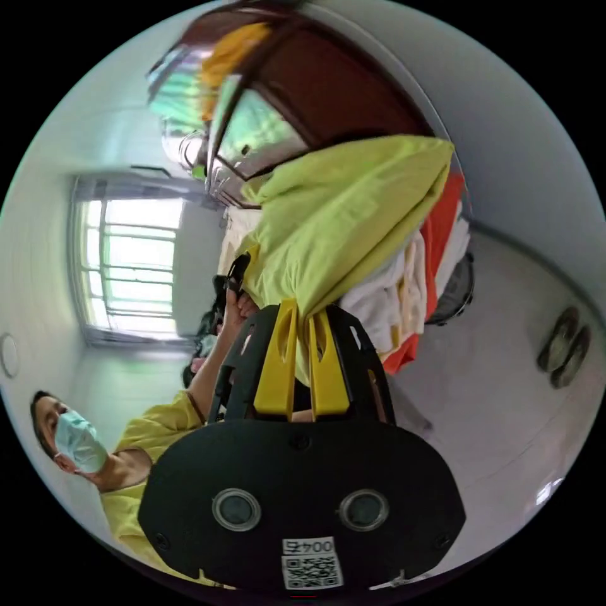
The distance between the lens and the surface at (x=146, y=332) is 2.698 metres.
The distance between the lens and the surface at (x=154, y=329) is 2.837 metres.
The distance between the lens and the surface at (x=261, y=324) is 0.096 metres.
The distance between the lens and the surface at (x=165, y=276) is 2.498 metres.
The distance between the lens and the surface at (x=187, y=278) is 2.663 metres.
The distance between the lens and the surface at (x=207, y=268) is 2.740 metres.
